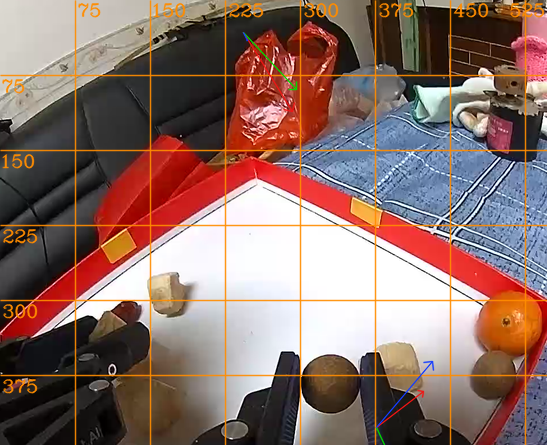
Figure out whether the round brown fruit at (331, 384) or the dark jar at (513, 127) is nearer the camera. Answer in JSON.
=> {"value": "round brown fruit"}
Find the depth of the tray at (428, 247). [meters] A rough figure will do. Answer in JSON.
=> {"value_m": 0.19}
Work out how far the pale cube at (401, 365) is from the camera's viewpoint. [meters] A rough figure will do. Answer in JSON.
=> {"value_m": 0.13}
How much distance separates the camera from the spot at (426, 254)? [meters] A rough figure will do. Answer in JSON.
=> {"value_m": 0.20}
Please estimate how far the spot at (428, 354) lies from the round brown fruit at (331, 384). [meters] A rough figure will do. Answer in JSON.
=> {"value_m": 0.08}
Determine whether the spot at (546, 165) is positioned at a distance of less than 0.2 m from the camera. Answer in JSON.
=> {"value": false}
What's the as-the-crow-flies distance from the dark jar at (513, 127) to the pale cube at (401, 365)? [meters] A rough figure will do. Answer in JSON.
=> {"value_m": 0.27}
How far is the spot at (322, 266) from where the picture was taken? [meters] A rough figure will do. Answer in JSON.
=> {"value_m": 0.22}
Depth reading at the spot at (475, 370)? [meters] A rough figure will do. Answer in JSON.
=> {"value_m": 0.13}
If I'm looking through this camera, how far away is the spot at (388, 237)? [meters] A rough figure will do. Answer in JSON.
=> {"value_m": 0.22}
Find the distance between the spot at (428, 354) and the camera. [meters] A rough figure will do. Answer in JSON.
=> {"value_m": 0.16}
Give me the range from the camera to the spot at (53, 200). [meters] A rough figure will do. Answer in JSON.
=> {"value_m": 0.88}
